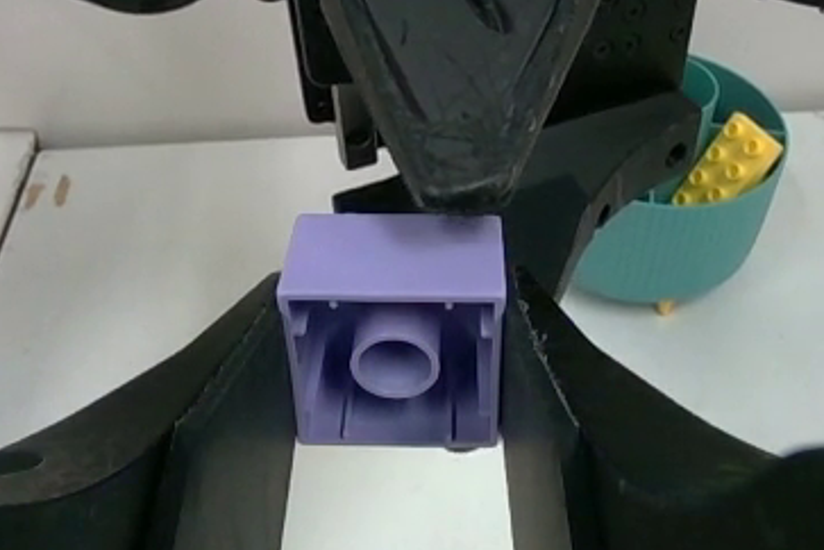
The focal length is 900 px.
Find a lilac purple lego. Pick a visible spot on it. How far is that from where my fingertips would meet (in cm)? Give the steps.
Where the fingertips would meet: pixel (402, 293), depth ≈ 14.9 cm
Lilac purple lego: pixel (391, 301), depth ≈ 12.4 cm
Forward = object depth - fingertip depth = 12.4 - 14.9 = -2.5 cm
Right of the fingertips ≈ -0.1 cm
Down from the fingertips ≈ -0.2 cm
Straight-line distance = √(forward² + right² + down²) = √((-2.5)² + (-0.1)² + (-0.2)²) = 2.5 cm
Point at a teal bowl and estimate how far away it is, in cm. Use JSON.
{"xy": [663, 251], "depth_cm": 47.3}
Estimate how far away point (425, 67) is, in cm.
13.9
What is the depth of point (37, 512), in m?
0.048
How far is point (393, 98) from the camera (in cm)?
13.4
